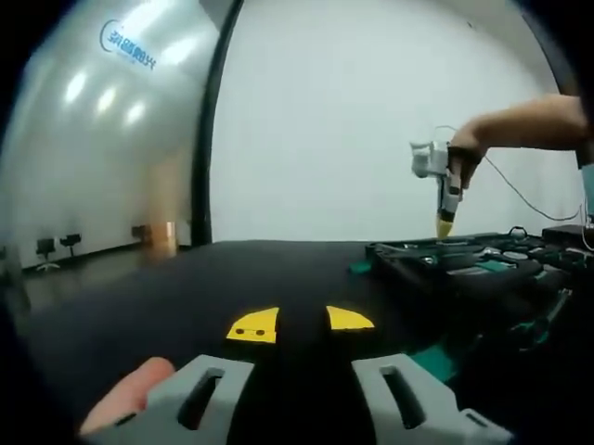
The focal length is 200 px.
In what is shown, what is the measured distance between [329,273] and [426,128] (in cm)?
68.0

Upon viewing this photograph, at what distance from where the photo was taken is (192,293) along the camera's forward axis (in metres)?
0.155

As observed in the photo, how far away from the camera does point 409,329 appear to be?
0.101 metres

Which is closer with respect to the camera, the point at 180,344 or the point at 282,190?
the point at 180,344

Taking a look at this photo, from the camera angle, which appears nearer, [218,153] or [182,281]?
[182,281]

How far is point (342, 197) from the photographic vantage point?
2.012ft

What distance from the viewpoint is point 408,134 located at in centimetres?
57.0

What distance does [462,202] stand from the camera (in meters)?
0.566

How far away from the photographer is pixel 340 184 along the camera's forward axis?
2.002 feet

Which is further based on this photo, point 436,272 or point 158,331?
point 436,272

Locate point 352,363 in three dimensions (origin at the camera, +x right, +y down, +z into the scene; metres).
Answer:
(0.017, 0.047, 0.051)

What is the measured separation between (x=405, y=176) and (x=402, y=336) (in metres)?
0.612

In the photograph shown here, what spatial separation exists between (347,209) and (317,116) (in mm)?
333

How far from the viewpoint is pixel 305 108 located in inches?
23.54

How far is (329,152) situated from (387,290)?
1.729 feet

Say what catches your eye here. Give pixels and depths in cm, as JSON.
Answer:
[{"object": "black table", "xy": [232, 278], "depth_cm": 20.1}, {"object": "white wall", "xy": [325, 120], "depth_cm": 59.6}, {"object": "toolbox", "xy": [464, 260], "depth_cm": 20.5}]

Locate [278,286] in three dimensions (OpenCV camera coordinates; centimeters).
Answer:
(-2.2, 6.3, 18.7)

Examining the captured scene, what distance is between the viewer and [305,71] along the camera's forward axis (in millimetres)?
584
